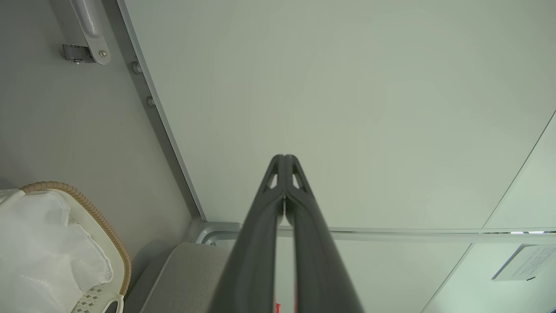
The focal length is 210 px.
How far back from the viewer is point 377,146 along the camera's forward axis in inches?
25.62

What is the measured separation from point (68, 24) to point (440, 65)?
0.868 meters

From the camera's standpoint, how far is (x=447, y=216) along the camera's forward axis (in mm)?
775

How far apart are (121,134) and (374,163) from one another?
2.551ft

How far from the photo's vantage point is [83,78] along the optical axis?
1.599 feet

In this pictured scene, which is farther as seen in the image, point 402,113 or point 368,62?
point 402,113

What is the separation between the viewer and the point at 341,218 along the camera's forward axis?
2.792 ft

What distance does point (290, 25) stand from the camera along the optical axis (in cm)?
50.7

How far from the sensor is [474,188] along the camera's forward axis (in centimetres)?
69.0

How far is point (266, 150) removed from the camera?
2.335ft

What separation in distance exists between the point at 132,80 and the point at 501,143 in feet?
3.684

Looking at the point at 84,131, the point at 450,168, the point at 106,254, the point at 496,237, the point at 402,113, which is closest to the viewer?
the point at 106,254

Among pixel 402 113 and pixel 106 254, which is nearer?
pixel 106 254

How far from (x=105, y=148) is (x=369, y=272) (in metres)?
1.199

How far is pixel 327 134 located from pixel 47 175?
0.683 metres

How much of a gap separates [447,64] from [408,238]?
69.7 cm

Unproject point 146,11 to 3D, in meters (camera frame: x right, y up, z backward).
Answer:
(-0.332, 0.345, -0.513)

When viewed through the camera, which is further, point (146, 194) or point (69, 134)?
point (146, 194)

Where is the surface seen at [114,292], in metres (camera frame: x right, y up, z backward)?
(-0.336, -0.295, -0.408)

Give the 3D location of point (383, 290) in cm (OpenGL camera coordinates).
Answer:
(56.0, -75.7, -109.9)

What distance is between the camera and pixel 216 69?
0.580m

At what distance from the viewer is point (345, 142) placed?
0.659 metres

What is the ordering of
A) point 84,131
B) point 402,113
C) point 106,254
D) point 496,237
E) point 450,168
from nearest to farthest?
1. point 106,254
2. point 84,131
3. point 402,113
4. point 450,168
5. point 496,237
